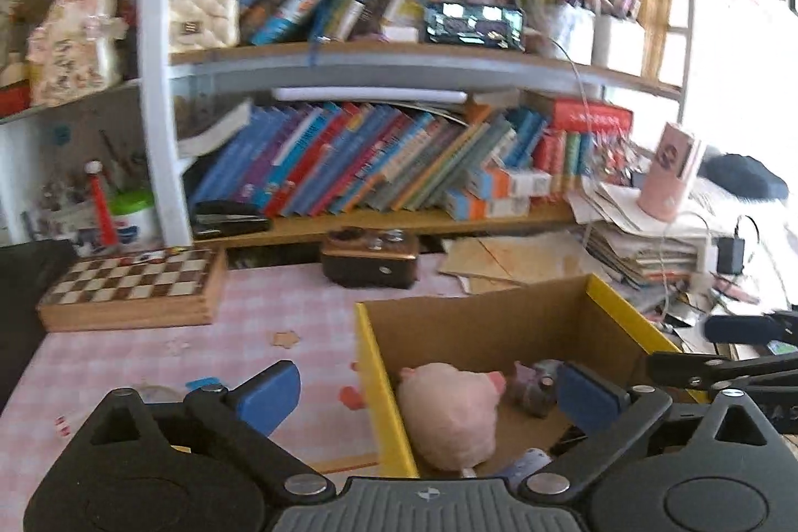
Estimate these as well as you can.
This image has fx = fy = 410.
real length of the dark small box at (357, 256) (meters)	0.132
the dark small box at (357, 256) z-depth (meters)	0.549
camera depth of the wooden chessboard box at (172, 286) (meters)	0.458
